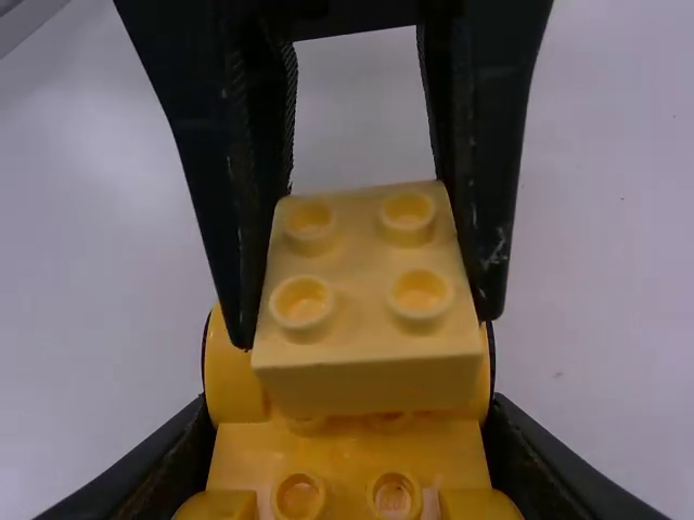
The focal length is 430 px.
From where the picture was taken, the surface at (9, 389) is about 11.7 cm away.
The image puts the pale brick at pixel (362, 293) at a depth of 6.8 cm.
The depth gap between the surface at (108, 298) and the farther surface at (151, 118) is 6.9 cm.
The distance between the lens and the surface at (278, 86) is 10.1 cm.
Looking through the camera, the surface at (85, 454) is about 10.4 cm away.
